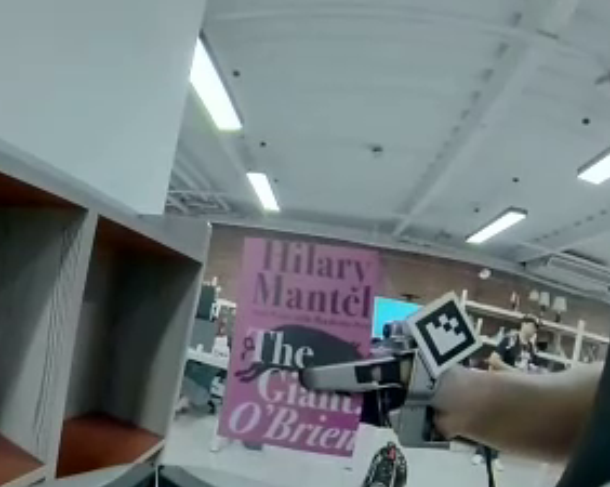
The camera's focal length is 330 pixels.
real distance the spot at pixel (178, 362) to the spot at pixel (167, 340) = 0.036 metres
the spot at pixel (288, 345) distance from the spot at pixel (100, 282) = 0.267 metres
true distance the spot at pixel (338, 304) to the spot at pixel (167, 267) = 0.239 metres
